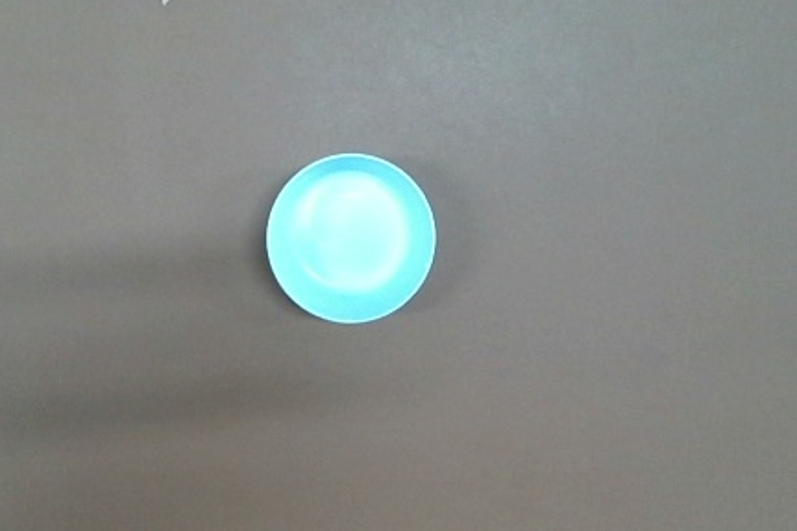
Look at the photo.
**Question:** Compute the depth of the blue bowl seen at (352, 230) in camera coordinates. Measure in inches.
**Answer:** About 21.6 inches

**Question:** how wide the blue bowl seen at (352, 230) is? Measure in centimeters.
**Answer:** About 12.2 centimeters

